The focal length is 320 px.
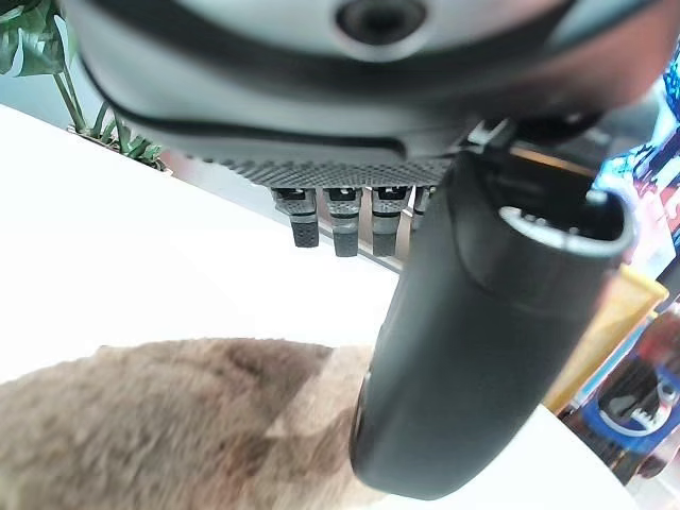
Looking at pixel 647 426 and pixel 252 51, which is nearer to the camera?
pixel 252 51

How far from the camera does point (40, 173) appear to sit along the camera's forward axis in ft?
0.569

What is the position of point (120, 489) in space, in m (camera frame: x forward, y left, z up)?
(0.083, 0.062, -0.058)

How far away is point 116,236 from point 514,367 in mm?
196

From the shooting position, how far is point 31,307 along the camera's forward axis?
0.421 feet

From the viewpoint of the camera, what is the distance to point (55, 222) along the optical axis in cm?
15.9

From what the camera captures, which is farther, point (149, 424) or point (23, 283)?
point (23, 283)

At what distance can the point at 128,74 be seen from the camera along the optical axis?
4.6cm

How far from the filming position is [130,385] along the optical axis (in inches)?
3.92

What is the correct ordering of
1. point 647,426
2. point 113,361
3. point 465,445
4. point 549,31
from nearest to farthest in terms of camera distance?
point 549,31
point 465,445
point 113,361
point 647,426

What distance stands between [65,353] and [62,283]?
0.118ft

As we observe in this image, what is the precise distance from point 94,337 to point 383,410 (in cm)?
12.6

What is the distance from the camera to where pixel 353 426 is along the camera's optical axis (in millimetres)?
105

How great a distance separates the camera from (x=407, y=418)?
0.078 m

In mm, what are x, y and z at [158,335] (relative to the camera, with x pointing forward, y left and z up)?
(149, 91, -31)

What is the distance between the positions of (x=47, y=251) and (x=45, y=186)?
0.157 feet

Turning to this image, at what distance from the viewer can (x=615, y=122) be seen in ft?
0.175
